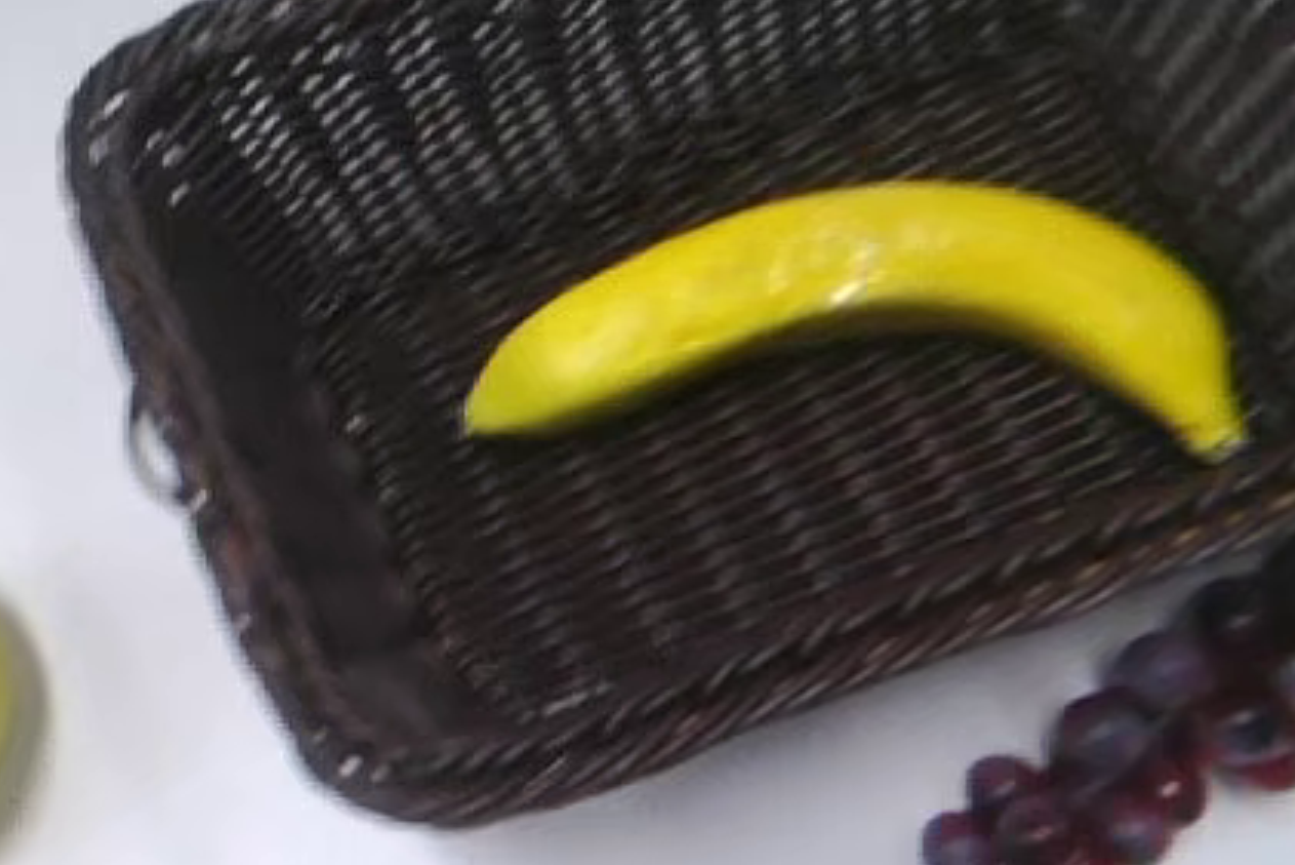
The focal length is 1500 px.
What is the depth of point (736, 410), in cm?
41.2
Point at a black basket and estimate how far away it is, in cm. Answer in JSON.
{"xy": [256, 567], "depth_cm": 32.9}
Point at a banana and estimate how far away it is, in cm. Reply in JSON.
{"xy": [872, 284], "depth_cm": 37.5}
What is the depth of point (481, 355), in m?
0.422
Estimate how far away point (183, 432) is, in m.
0.336
